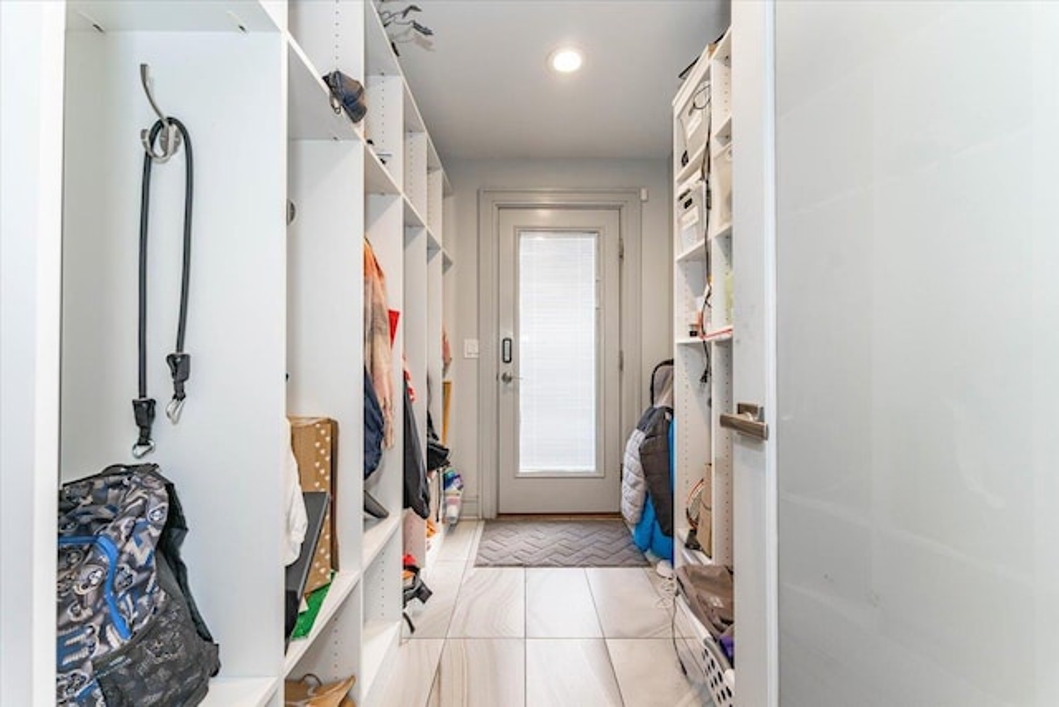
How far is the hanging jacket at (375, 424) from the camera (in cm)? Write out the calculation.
Endpoints: (366, 368), (366, 480)
Physical size ≈ 32.8 cm
Apparent size = 480 - 368 = 112 px
Focal length ≈ 490 px
Distance = focal length * physical size / apparent size = 490 * 32.8 / 112 = 143.5 cm
